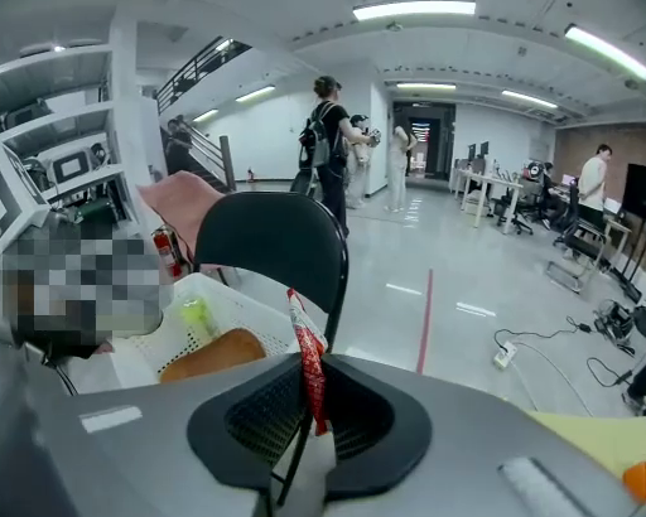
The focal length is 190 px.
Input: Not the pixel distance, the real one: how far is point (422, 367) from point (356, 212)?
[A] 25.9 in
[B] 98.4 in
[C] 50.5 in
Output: [B] 98.4 in
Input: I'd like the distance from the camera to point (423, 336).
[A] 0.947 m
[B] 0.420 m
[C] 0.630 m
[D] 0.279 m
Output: [A] 0.947 m
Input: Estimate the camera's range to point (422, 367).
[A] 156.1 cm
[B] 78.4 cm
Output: [B] 78.4 cm
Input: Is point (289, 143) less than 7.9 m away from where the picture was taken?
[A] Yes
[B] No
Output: [A] Yes
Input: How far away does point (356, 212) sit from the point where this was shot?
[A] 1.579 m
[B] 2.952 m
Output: [B] 2.952 m
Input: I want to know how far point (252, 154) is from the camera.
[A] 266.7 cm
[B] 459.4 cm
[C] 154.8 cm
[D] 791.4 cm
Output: [B] 459.4 cm
